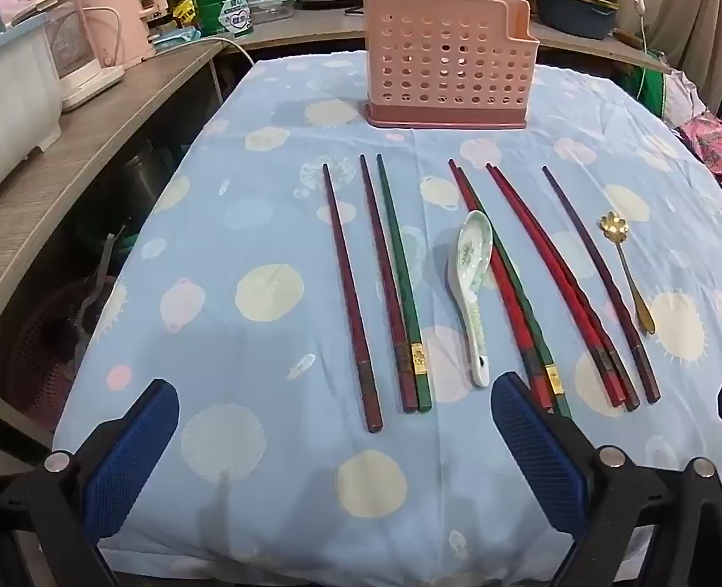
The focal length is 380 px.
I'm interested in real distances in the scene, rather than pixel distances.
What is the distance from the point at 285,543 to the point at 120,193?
2.097 feet

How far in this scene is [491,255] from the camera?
257 millimetres

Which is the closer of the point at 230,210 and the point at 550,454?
the point at 550,454

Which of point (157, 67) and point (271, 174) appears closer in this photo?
point (271, 174)

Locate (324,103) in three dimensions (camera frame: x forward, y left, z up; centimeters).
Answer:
(41.5, 4.1, 22.5)

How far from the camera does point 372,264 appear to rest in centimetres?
26.0

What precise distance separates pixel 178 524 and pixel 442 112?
413mm

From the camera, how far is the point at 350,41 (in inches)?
25.85

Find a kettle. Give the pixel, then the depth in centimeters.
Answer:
[116, 17], 46.7 centimeters

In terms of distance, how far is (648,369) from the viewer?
19.2 centimetres

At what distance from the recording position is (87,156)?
0.313 metres

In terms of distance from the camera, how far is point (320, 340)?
0.224 metres

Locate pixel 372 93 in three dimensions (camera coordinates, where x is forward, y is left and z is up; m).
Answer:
(0.356, -0.015, 0.204)

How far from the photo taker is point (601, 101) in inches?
17.92

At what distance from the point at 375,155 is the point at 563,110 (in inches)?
11.42

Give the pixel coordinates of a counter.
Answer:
[38, 211]

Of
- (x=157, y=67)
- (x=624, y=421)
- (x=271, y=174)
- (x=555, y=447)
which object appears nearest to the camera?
(x=555, y=447)

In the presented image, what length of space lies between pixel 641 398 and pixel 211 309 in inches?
11.17

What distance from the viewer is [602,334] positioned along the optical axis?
211mm
